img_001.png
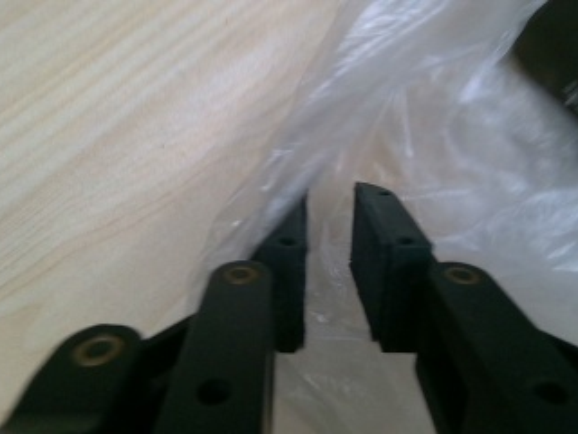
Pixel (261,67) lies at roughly 133 millimeters from the camera.
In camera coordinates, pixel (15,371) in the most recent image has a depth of 133 millimeters.
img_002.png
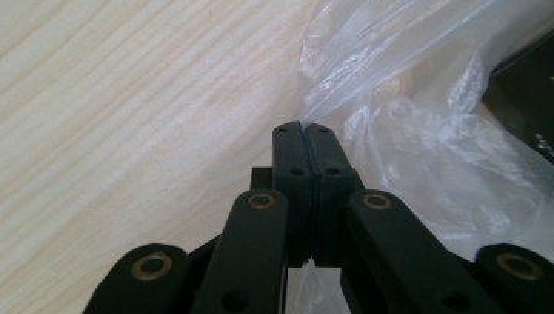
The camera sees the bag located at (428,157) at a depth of 103 millimeters.
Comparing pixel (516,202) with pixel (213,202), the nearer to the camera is pixel (516,202).
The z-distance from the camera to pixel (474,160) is 100 millimeters.
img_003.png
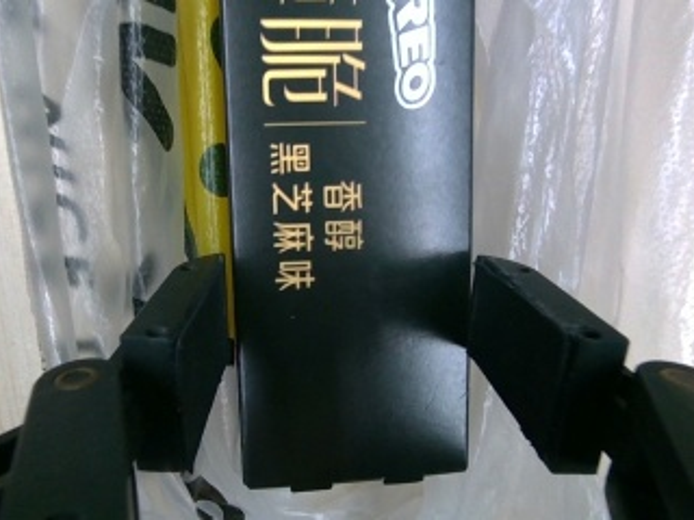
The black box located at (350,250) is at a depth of 88 millimeters.
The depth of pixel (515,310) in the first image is 64 millimeters.
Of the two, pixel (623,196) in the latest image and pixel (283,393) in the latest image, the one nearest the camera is pixel (283,393) in the latest image.
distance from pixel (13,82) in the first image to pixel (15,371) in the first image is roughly 98 millimeters
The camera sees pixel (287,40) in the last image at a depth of 80 millimeters.
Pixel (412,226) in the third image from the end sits 83 millimeters from the camera.
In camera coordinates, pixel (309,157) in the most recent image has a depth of 84 millimeters.
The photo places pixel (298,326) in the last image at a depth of 88 millimeters.
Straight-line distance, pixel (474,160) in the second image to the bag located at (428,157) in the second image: 13 millimeters.
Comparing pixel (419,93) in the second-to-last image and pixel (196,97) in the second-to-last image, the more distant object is pixel (196,97) in the second-to-last image.
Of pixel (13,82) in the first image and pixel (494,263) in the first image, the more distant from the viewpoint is pixel (13,82) in the first image.
